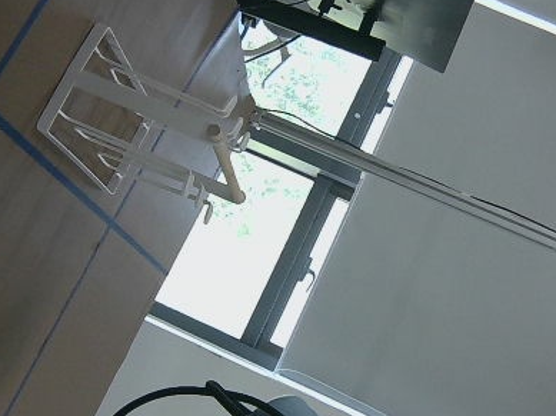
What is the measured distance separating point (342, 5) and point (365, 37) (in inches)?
4.18

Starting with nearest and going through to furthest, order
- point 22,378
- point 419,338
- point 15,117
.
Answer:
point 15,117, point 22,378, point 419,338

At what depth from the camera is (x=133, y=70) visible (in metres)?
0.831

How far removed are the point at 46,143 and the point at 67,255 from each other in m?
0.209

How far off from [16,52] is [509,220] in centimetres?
102.1

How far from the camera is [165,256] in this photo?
1288 mm

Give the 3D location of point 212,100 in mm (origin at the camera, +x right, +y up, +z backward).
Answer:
(-114, 186, -1175)

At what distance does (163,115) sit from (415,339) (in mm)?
1980

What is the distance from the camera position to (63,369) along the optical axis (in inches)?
40.62

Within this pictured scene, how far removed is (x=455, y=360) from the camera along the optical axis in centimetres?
243.5

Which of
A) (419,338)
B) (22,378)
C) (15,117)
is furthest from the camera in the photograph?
(419,338)

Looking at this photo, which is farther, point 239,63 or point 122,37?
point 239,63

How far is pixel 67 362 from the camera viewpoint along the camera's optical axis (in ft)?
3.412

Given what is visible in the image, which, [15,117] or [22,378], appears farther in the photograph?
[22,378]

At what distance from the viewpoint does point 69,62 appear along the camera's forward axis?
2.300 ft

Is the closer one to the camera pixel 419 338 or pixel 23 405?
pixel 23 405

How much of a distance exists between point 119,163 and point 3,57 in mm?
326

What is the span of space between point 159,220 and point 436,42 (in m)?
0.584

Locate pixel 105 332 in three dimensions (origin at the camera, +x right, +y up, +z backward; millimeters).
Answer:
(-297, -215, -1151)

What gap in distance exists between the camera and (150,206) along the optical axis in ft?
3.632

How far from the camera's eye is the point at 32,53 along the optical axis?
0.635 metres

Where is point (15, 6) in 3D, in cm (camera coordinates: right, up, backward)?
(-22.5, 17.2, -58.7)

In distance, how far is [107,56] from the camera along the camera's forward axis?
766mm
